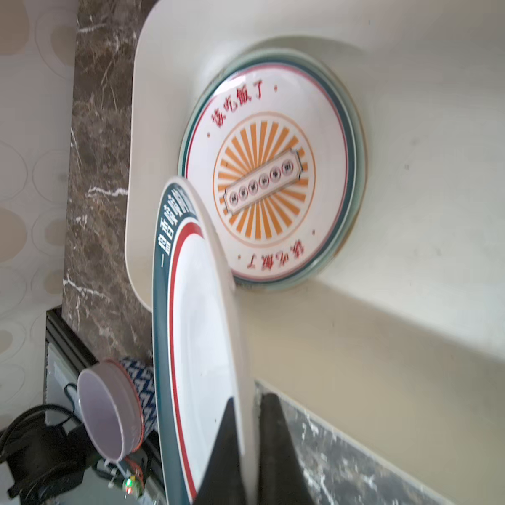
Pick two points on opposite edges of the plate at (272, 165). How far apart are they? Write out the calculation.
Physical size ≈ 18.6 cm
Edge pixels: (228, 65), (329, 259)
Size in pixels = √((329 - 228)² + (259 - 65)²) = 219 px
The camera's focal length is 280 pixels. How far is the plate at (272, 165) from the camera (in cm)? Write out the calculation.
Distance = focal length · physical size / size in pixels = 280 · 18.6 / 219 = 23.8 cm
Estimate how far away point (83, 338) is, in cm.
55.5
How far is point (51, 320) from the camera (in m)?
0.630
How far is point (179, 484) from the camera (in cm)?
18.9
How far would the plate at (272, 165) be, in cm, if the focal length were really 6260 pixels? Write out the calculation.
Distance = focal length · physical size / size in pixels = 6260 · 18.6 / 219 = 531.7 cm
